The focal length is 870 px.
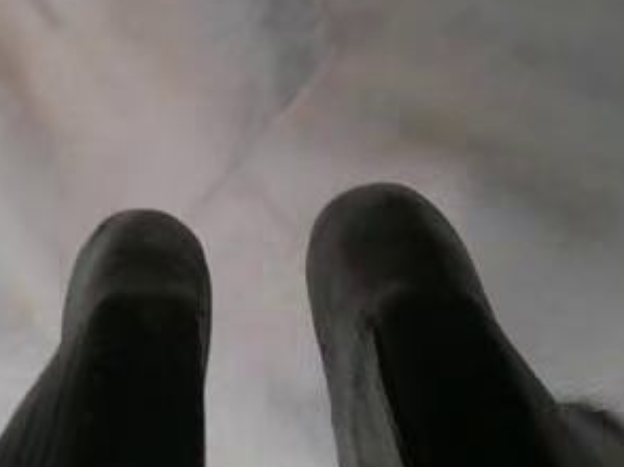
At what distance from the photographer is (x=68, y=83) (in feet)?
2.17

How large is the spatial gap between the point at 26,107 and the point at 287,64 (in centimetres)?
20.9

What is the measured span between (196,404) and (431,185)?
0.59 m

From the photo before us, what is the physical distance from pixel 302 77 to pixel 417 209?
57.1 centimetres

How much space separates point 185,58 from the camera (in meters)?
0.66

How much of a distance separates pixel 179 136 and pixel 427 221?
0.58 m

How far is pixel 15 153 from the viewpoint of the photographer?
665 mm

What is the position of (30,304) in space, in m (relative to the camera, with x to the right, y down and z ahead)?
(-0.223, 0.057, 0.669)

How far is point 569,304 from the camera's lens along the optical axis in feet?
2.16

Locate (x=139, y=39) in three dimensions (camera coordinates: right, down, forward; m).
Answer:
(-0.135, -0.151, 0.659)

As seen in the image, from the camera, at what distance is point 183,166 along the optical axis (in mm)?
662

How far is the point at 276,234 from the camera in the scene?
0.66 meters

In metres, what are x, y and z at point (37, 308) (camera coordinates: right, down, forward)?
(-0.218, 0.060, 0.669)

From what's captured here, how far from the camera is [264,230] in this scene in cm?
66.1

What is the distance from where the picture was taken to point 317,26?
0.66m

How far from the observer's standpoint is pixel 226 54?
0.66m
